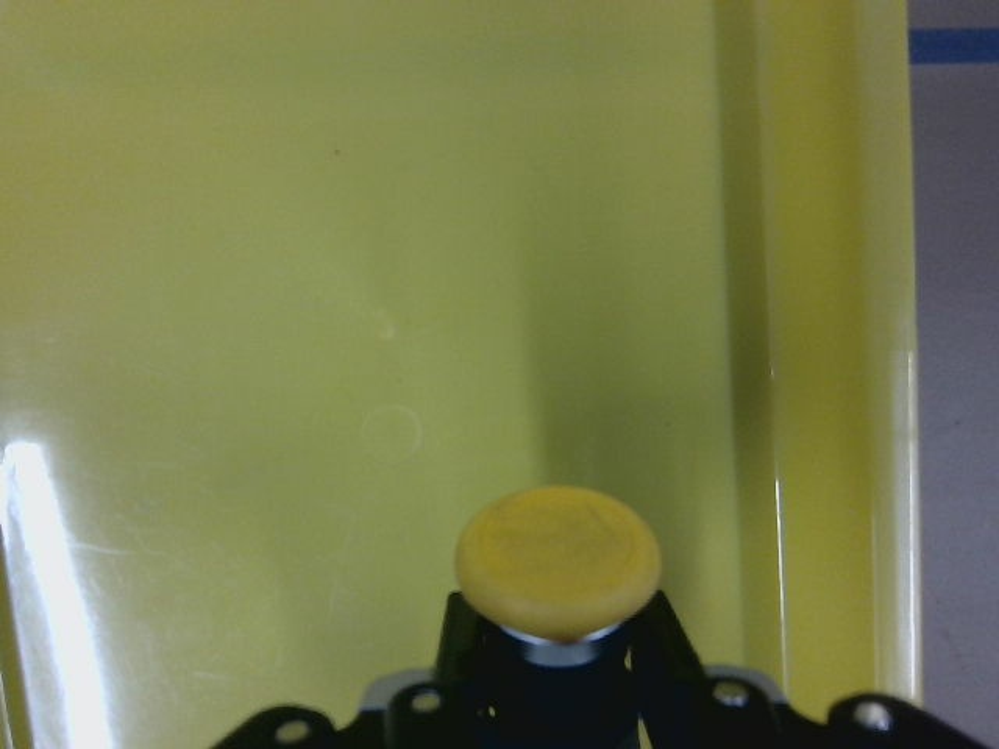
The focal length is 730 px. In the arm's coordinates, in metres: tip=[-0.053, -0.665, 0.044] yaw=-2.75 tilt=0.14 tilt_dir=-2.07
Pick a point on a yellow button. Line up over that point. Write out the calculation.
Yellow button: pixel (556, 562)
Spot straight below the gripper: (556, 635)
Error right in the picture ~ -0.003 m
Error up in the picture ~ 0.023 m
Picture right, in the arm's axes = (cos(yaw), sin(yaw)) = (cos(-2.75), sin(-2.75)) = (-0.924, -0.382)
Picture up, in the arm's axes = (-sin(yaw), cos(yaw)) = (0.382, -0.924)
Move = error right * picture right + error up * picture up = -0.003 * (-0.924, -0.382) + 0.023 * (0.382, -0.924) = (0.012, -0.020) m
Target = tip + move = (-0.053, -0.665) + (0.012, -0.020) = (-0.041, -0.685) m
Distance to move = sqrt(0.012**2 + (-0.020)**2) = 0.023 m
Lined up already (within 0.02 m)? 0.023 >= 0.02, so no
